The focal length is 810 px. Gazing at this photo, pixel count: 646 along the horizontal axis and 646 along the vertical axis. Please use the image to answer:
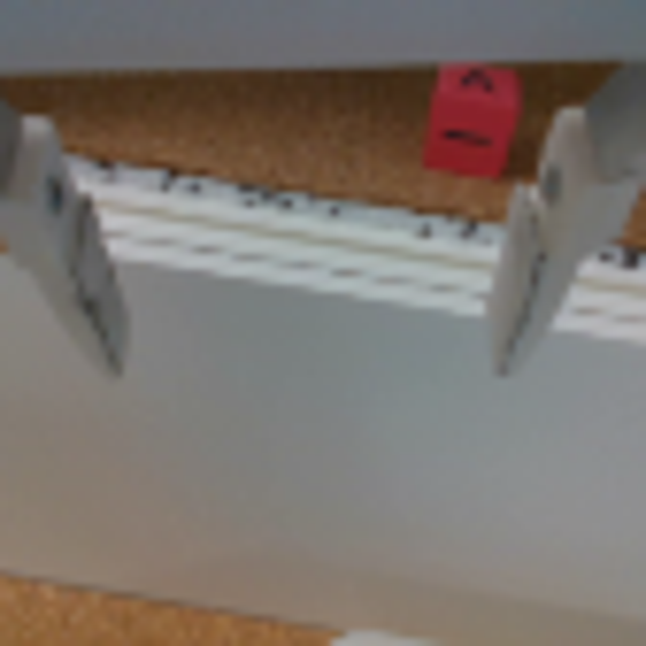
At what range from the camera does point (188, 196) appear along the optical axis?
338 millimetres

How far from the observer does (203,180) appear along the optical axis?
0.345 m

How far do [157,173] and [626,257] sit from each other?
19.8 centimetres

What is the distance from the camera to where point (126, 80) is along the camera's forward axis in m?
0.394

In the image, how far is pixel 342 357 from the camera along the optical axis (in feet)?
1.069

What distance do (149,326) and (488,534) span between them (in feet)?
0.642

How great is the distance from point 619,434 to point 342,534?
0.154 metres

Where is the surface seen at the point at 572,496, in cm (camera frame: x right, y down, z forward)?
(10.9, 7.8, 36.7)

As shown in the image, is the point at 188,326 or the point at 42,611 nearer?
the point at 188,326

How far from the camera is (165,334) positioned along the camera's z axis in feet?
1.082

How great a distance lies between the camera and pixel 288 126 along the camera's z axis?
1.209 ft

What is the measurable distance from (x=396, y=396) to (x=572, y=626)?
207 millimetres

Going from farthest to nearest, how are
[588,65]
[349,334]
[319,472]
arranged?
[588,65], [319,472], [349,334]

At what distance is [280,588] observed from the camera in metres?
0.468

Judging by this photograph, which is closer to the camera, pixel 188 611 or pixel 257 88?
pixel 257 88

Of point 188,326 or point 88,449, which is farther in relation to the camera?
point 88,449

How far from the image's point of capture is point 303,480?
0.388 meters

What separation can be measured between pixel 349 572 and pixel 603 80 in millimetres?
305

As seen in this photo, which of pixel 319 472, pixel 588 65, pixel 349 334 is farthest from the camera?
pixel 588 65

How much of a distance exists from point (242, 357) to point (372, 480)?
3.75 inches

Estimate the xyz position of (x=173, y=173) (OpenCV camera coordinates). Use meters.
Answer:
(-0.067, -0.065, 0.345)

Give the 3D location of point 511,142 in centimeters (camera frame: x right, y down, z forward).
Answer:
(8.5, -8.6, 38.3)

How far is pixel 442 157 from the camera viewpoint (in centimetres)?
34.7
